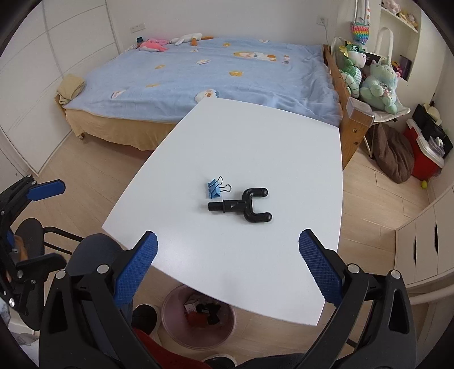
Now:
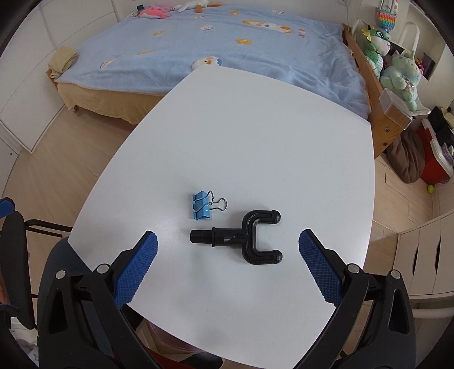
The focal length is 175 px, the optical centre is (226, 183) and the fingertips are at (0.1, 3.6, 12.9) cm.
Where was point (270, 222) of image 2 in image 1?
[261, 195]
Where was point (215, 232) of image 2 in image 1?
[225, 203]
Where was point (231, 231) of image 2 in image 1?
[236, 201]
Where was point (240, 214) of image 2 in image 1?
[240, 192]
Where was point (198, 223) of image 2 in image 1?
[212, 199]
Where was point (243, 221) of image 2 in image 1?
[243, 195]
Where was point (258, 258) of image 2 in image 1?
[255, 217]
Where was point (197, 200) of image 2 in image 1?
[211, 185]
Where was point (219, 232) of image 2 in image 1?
[227, 202]
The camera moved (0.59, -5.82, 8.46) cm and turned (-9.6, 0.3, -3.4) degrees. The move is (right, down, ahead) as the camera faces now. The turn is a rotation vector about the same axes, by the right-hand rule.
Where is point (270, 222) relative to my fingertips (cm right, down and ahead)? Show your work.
Same point in image 1: (261, 195)
Lens distortion: small
With the camera's turn undone = (261, 195) rotated by (9.6, -0.3, 3.4) degrees = (260, 168)
Shift in y = 168 - 222 = -54 px
Pixels from centre = 168 - 183 = -15 px
Depth = (focal length * move down - pixels from centre * move ahead) / shift = (175 * (-5.82) - (-15) * 8.46) / (-54) = (-1018.5 - (-126.9)) / (-54) = -891.6 / (-54) = 16.5 cm
Right of the camera ≈ 4.3 cm
Down from the camera ≈ 3.8 cm
Offset = (right, down, depth) - fingertips = (4.3, 3.8, 16.5) - (0.1, 3.6, 12.9) = (4.2, 0.2, 3.6) cm
Between the fingers? no
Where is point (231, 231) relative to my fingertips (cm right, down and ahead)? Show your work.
Same point in image 1: (236, 201)
Lens distortion: small
With the camera's turn undone = (236, 201) rotated by (9.6, -0.3, 3.4) degrees = (235, 172)
Shift in y = 172 - 231 = -59 px
Pixels from centre = 172 - 183 = -11 px
Depth = (focal length * move down - pixels from centre * move ahead) / shift = (175 * (-5.82) - (-11) * 8.46) / (-59) = (-1018.5 - (-93.06)) / (-59) = -925.44 / (-59) = 15.7 cm
Right of the camera = (x - centre x) * depth / focal length = (231 - 226) * 15.7 / 175 = 0.4 cm
Down from the camera = (y - centre y) * depth / focal length = (231 - 183) * 15.7 / 175 = 4.3 cm
Offset = (right, down, depth) - fingertips = (0.4, 4.3, 15.7) - (0.1, 3.6, 12.9) = (0.3, 0.7, 2.8) cm
Between the fingers? no
